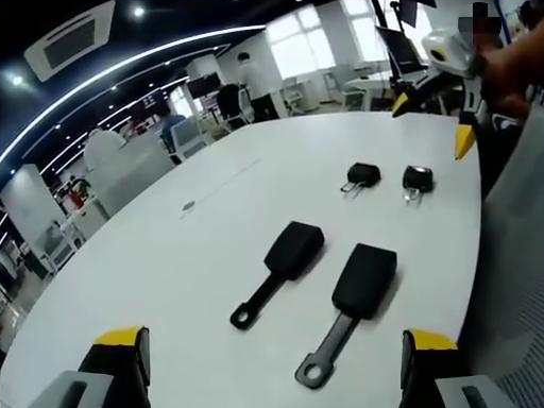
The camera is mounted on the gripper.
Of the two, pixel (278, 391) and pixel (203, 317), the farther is pixel (203, 317).
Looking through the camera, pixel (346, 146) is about 54 cm away.
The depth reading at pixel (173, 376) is 19 cm.
